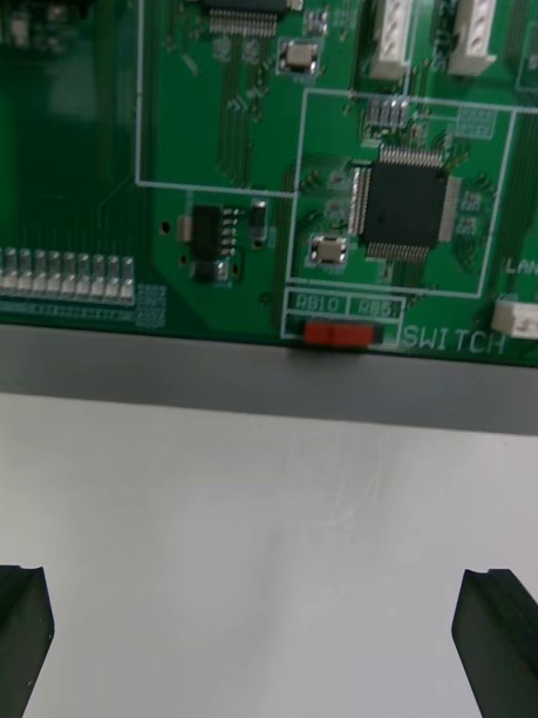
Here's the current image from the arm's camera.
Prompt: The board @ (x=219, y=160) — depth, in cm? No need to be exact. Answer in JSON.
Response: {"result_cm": 6}

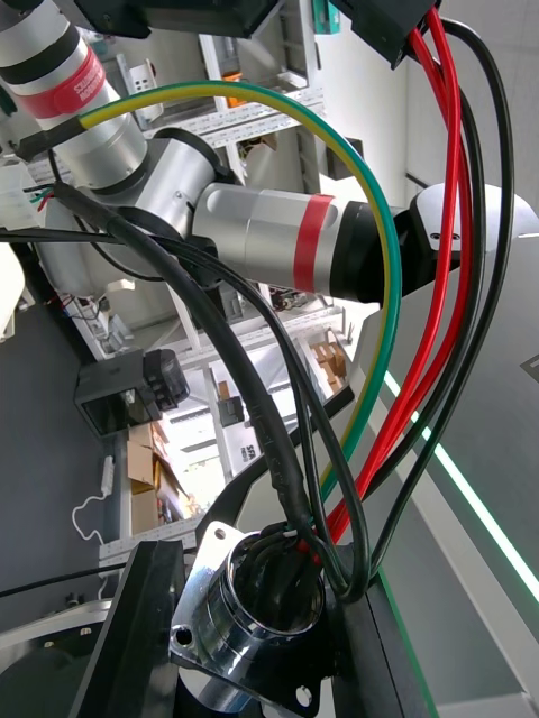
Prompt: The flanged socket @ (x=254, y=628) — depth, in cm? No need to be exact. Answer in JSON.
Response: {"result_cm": 9}

